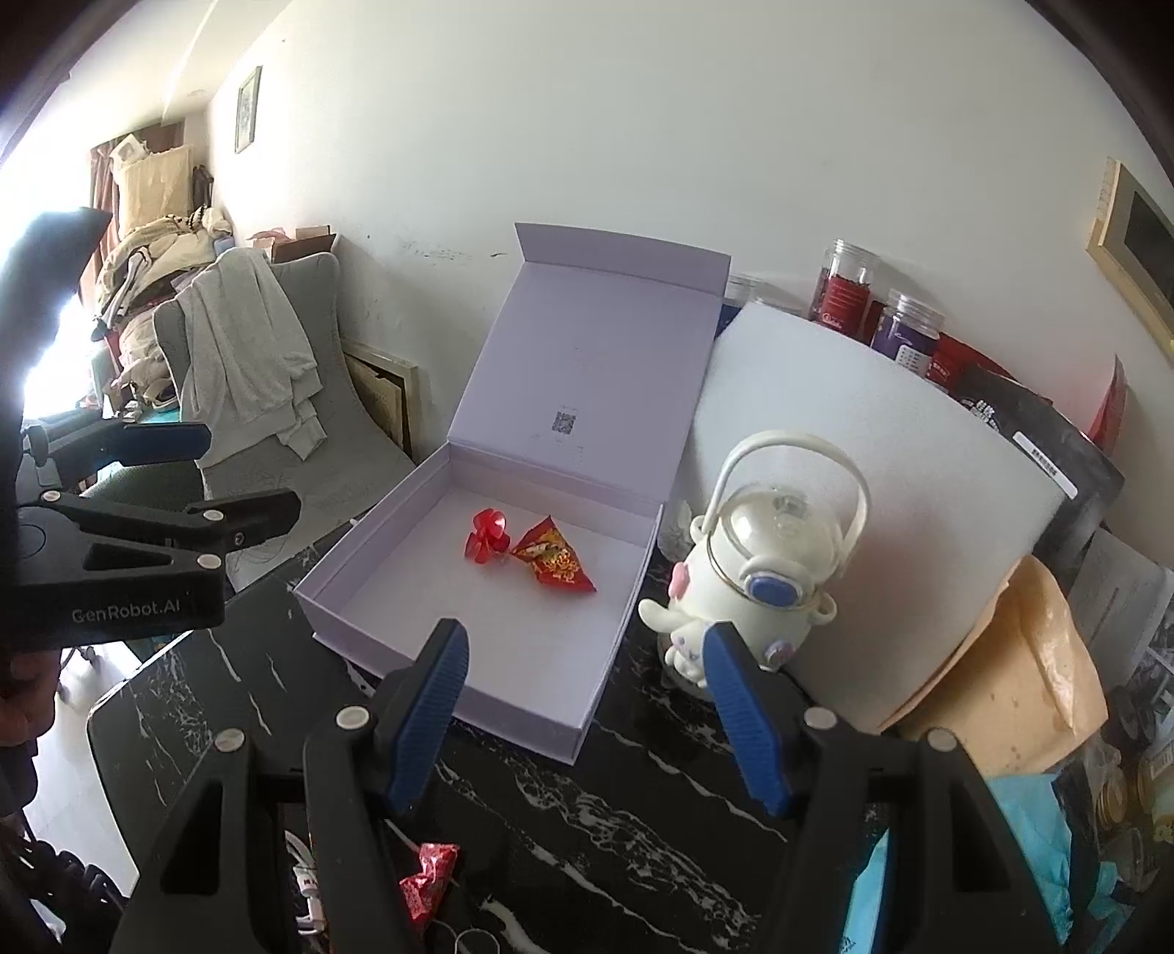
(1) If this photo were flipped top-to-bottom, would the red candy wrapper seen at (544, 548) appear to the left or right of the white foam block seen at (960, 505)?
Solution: left
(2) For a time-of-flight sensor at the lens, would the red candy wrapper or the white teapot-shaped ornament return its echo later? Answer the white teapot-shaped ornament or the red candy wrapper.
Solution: the red candy wrapper
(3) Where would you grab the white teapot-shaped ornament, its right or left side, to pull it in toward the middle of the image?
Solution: left
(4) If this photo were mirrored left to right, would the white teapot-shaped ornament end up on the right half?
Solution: no
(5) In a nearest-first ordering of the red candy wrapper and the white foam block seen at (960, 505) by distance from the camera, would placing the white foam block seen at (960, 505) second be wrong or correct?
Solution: wrong
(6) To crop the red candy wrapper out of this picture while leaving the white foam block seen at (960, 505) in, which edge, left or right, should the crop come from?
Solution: left
